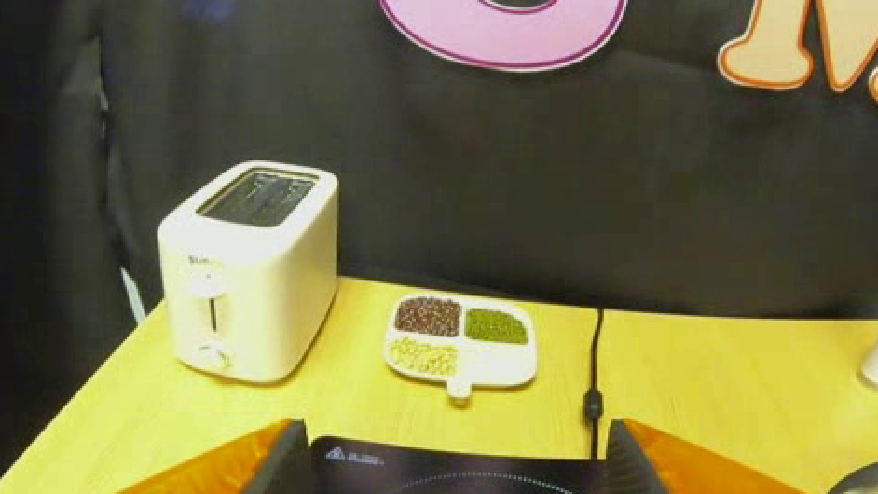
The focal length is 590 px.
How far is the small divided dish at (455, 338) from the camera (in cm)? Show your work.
True size ≈ 15.7 cm
Edges: (386, 336), (536, 359)
Size in the image = √((536 - 386)² + (359 - 336)²) = 152 px
Depth = focal length · true size / size in the image = 590 · 15.7 / 152 = 60.9 cm
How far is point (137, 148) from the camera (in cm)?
69.0
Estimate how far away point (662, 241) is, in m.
0.675
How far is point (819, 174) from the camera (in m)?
0.616
